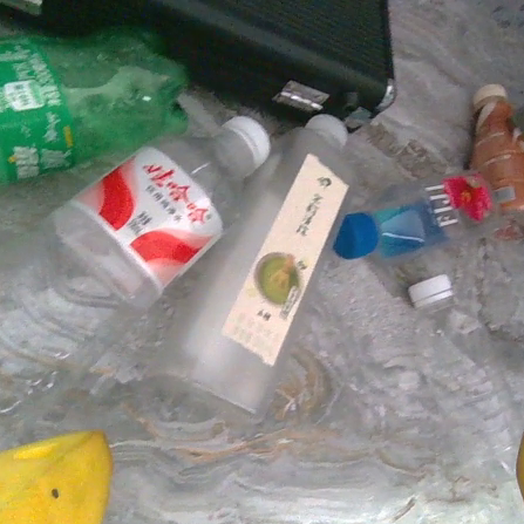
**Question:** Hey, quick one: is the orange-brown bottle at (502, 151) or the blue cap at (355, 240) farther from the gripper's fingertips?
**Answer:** the orange-brown bottle

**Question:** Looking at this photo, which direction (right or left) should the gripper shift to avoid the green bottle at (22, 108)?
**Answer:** right

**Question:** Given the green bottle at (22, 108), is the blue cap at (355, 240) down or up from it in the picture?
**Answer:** down

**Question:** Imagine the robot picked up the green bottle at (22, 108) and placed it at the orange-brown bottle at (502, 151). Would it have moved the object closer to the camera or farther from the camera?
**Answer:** farther

